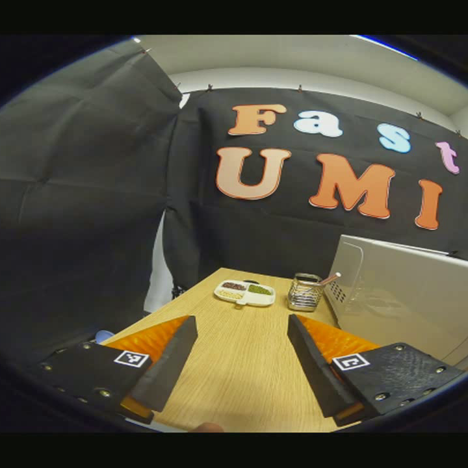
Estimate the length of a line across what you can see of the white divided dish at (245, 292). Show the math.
Actual size ≈ 16.7 cm
Edges: (214, 289), (275, 296)
Apparent size = √((275 − 214)² + (296 − 289)²) = 61 px
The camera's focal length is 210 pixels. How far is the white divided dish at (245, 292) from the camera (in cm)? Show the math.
Depth = focal length × actual size / apparent size = 210 × 16.7 / 61 = 57.5 cm
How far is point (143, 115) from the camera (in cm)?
75.2
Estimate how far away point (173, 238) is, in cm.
101.9
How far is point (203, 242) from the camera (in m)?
1.011
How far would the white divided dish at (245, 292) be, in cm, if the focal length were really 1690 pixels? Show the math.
Depth = focal length × actual size / apparent size = 1690 × 16.7 / 61 = 462.7 cm
